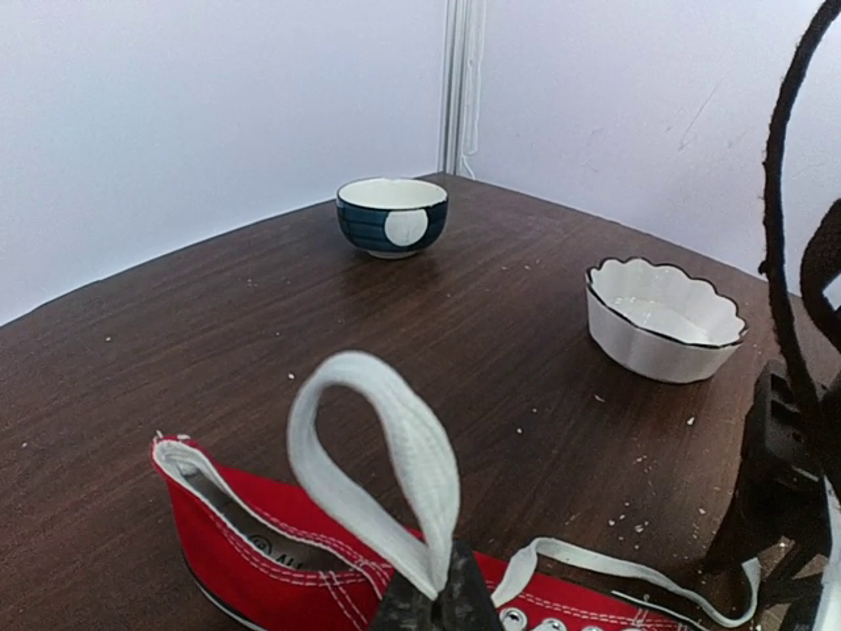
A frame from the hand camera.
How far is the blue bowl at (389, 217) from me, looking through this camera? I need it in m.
It's about 0.39 m away.
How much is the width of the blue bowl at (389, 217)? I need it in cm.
roughly 10 cm
